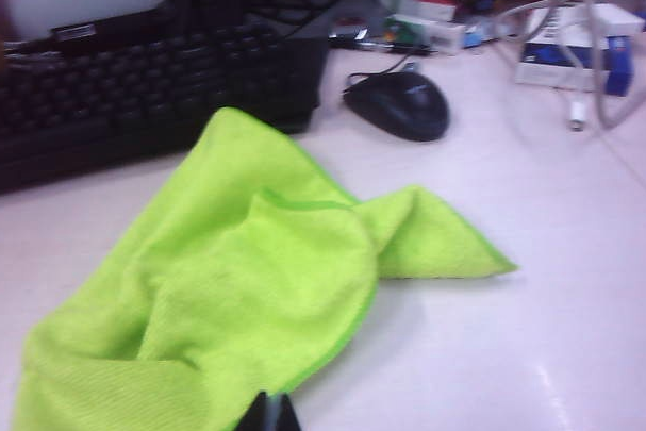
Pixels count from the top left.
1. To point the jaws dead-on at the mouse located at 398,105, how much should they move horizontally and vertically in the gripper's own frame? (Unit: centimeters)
7.0 right, 3.9 down
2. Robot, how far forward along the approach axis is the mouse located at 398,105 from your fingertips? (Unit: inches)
12.5
